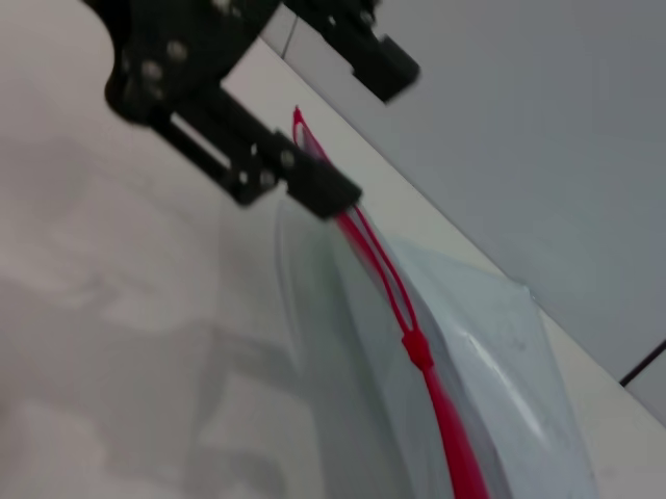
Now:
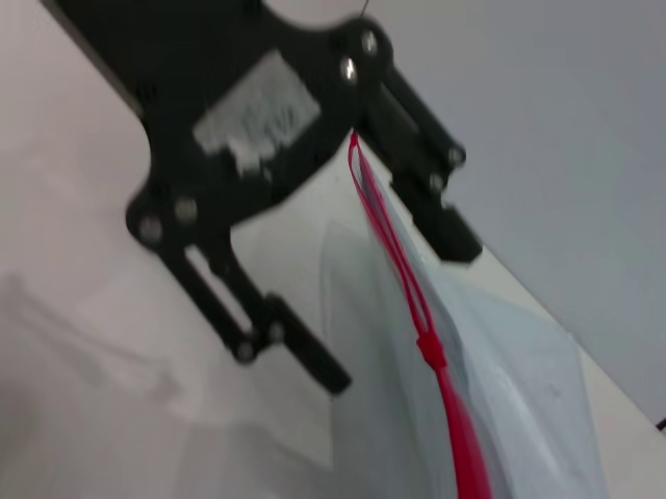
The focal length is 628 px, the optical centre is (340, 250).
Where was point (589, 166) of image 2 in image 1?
[541, 128]
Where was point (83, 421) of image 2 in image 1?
[19, 406]
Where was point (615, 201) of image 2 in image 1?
[568, 161]
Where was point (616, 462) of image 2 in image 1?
[580, 421]
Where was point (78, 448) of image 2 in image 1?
[14, 434]
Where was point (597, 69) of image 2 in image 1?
[544, 27]
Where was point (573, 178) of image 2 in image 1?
[526, 140]
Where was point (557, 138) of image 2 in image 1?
[508, 101]
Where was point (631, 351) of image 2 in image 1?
[591, 312]
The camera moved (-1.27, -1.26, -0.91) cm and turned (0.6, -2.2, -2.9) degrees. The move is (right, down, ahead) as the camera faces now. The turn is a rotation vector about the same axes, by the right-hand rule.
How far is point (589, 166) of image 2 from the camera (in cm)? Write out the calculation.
In image 1: (541, 128)
Lens distortion: small
Without the rotation = (541, 128) rotated by (-0.6, 2.2, 2.9) degrees = (573, 144)
Shift in y = 144 - 166 = -22 px
Pixels from centre = 144 - 250 = -106 px
Depth = (focal length * move down - pixels from centre * move ahead) / shift = (628 * (-1.26) - (-106) * (-0.91)) / (-22) = (-791.28 - 96.46) / (-22) = -887.74 / (-22) = 40.4 cm
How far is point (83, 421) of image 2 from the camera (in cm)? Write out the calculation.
In image 1: (19, 406)
Lens distortion: small
Without the rotation = (19, 406) rotated by (-0.6, 2.2, 2.9) degrees = (41, 394)
Shift in x = 41 - 83 = -42 px
Pixels from centre = 41 - 340 = -299 px
Depth = (focal length * move right - pixels from centre * move ahead) / shift = (628 * (-1.27) - (-299) * (-0.91)) / (-42) = (-797.56 - 272.09) / (-42) = -1069.65 / (-42) = 25.5 cm
